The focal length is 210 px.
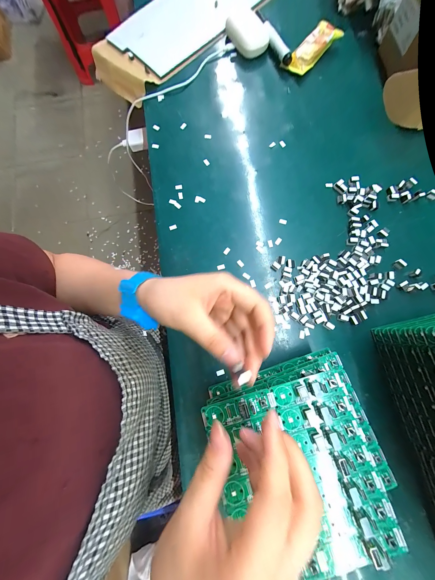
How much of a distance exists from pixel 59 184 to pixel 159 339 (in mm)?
1111

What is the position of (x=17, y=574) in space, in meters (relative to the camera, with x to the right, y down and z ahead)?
(-0.112, 0.160, 0.120)

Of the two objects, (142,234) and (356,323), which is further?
(142,234)

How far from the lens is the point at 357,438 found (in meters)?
0.196

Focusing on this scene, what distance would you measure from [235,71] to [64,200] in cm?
104.2

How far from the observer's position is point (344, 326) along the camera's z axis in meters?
0.311

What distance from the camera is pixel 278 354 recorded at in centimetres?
31.2

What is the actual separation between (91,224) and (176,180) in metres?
0.938

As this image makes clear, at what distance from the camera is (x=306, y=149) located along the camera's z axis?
0.375 meters

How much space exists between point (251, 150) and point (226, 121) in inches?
3.19

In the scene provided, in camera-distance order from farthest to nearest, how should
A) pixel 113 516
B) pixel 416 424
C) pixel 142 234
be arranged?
pixel 142 234, pixel 416 424, pixel 113 516

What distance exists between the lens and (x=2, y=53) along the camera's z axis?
1.065 m

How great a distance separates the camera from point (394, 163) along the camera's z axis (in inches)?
14.17

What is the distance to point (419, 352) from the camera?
25.3 cm

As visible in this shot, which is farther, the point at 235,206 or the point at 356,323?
the point at 235,206

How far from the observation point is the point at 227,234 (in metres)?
0.345

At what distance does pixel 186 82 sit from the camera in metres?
0.391

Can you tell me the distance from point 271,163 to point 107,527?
0.479 m

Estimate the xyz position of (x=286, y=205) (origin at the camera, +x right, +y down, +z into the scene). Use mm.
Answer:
(114, -139, 352)

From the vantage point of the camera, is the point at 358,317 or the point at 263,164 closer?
the point at 358,317

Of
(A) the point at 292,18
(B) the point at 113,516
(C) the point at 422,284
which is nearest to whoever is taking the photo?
(B) the point at 113,516

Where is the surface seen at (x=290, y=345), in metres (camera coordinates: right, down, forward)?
(0.107, 0.081, 0.314)

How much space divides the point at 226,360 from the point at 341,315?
0.224 metres
